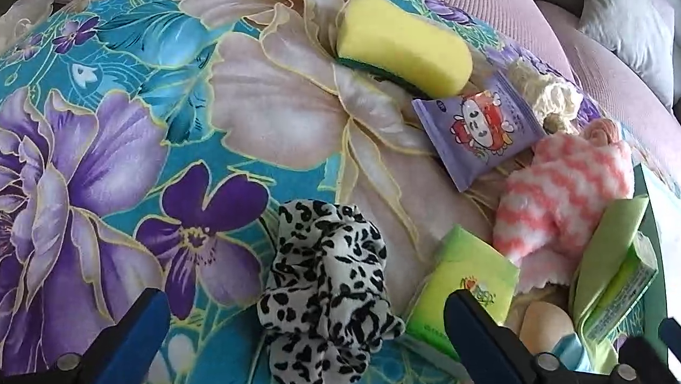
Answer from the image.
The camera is 143 millimetres above the work surface.
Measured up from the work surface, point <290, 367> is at 16 millimetres.
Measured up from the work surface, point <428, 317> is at 16 millimetres.
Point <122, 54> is 0 millimetres above the work surface.
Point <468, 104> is 25 millimetres above the work surface.
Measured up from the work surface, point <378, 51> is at 22 millimetres.
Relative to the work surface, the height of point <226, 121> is 0 millimetres.
